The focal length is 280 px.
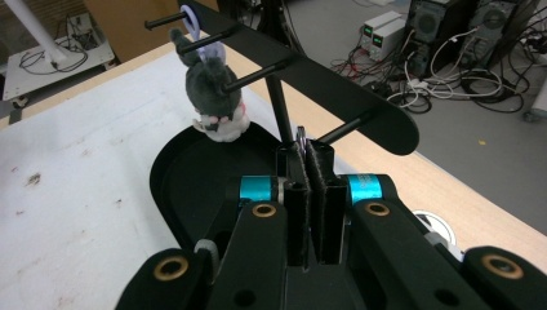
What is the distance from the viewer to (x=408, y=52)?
1.41 meters

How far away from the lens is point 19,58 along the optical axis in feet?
6.82

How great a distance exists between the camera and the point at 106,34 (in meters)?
1.73

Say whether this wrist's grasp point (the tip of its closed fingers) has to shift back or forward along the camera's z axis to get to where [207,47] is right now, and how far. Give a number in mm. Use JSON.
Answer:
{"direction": "forward", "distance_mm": 157}

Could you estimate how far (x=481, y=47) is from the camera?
1283 mm

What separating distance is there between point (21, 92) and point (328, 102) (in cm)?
233.3

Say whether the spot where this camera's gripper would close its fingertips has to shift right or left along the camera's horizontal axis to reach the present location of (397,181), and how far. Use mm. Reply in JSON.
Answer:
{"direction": "right", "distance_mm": 143}

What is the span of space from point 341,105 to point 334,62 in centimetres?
162.9

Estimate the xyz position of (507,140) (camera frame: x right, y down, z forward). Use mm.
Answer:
(938, -58, 1113)

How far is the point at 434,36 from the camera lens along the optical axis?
124.9cm

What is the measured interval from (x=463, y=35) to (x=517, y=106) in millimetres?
390

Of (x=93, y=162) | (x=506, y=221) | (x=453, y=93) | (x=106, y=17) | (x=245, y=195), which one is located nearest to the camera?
(x=245, y=195)

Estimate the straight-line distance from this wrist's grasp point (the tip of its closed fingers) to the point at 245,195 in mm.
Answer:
35

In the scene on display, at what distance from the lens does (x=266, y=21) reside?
1.34 m

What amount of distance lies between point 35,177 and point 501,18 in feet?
5.34

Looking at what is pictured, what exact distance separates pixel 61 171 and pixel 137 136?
0.11 metres

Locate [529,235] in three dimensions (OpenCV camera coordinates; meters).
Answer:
(0.257, 0.081, 0.280)

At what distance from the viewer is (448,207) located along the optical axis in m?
0.31

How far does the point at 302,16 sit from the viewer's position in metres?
2.10

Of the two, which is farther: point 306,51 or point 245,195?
point 306,51

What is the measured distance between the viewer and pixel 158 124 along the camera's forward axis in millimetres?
440

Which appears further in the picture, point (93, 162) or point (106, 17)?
point (106, 17)

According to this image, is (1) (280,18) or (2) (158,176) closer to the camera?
(2) (158,176)

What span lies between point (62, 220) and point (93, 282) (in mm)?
108

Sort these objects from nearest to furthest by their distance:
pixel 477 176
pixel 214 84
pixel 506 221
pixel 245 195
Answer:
1. pixel 245 195
2. pixel 214 84
3. pixel 506 221
4. pixel 477 176

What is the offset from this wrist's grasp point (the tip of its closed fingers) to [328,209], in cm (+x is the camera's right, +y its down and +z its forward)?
(0.6, 0.8, -3.8)

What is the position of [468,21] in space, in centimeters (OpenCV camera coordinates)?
(89.0, -60.6, 126.6)
